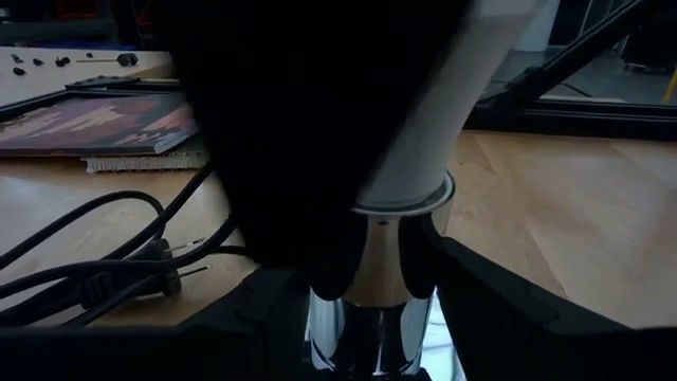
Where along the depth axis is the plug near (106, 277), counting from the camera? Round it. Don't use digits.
fourteen centimetres

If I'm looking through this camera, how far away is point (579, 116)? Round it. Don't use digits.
thirty-six centimetres

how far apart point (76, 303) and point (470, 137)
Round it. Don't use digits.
thirty-five centimetres

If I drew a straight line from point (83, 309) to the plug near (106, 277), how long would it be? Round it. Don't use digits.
two centimetres

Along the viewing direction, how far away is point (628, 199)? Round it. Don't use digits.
twenty-six centimetres

